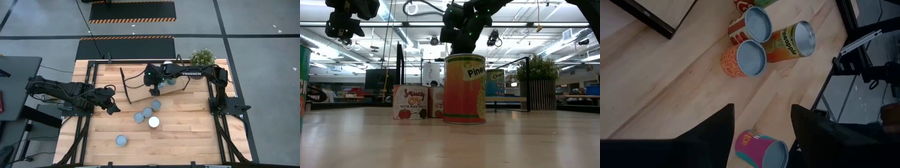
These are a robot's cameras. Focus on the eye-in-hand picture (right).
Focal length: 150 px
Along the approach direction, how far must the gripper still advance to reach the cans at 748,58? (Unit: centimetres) 16.9 cm along the approach axis.
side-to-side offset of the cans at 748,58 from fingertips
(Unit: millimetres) Roughly 15 mm to the left for the cans at 748,58.
